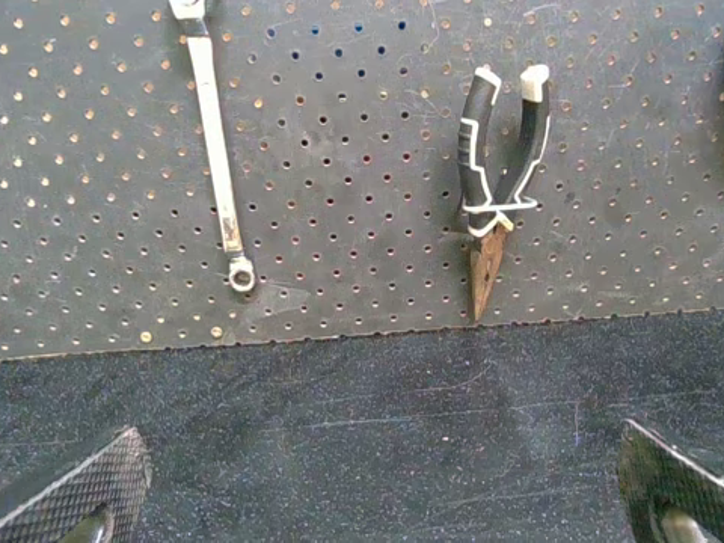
Input: is the pliers at (474, 154) further away than 50 centimeters from cam
Output: no
Input: is the wrench at (211, 136) further away than 20 centimeters from cam
Output: yes
Input: is the point at (352, 395) further away than 62 centimeters from cam
Output: no
Input: is the point at (421, 222) further away than 80 centimeters from cam
Output: no
Input: is the point at (233, 496) further away than 50 centimeters from cam
Output: no
